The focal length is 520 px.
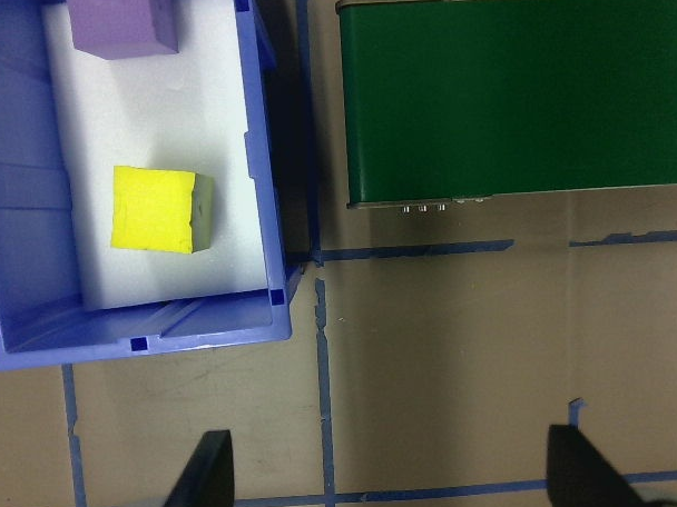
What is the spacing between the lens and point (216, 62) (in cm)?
43.0

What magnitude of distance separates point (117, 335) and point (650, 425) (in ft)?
1.60

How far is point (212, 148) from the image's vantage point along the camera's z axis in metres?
0.44

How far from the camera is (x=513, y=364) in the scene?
486mm

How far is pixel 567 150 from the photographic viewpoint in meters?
0.40

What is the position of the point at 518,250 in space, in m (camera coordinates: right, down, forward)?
(0.167, -0.003, 0.476)

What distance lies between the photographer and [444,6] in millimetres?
390

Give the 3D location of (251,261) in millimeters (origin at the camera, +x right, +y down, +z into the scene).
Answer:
(-75, 7, 442)

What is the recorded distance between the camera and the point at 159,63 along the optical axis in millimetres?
431

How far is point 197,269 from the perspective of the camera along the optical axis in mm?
444

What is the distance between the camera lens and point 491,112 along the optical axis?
1.304ft

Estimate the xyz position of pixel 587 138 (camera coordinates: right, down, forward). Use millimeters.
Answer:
(194, -90, 399)

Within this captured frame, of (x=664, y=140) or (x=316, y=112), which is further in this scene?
(x=316, y=112)

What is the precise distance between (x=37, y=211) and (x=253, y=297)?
7.01 inches

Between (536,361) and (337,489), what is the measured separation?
8.95 inches

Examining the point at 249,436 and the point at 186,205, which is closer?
the point at 186,205

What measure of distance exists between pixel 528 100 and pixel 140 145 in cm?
31.6

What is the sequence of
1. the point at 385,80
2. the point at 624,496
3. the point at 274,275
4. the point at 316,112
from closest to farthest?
the point at 624,496 < the point at 274,275 < the point at 385,80 < the point at 316,112

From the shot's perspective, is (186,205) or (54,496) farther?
(54,496)

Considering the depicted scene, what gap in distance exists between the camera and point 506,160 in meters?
0.40

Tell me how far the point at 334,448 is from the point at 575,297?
10.63 inches

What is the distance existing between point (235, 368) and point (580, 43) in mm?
404

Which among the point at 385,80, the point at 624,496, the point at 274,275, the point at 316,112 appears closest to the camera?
the point at 624,496
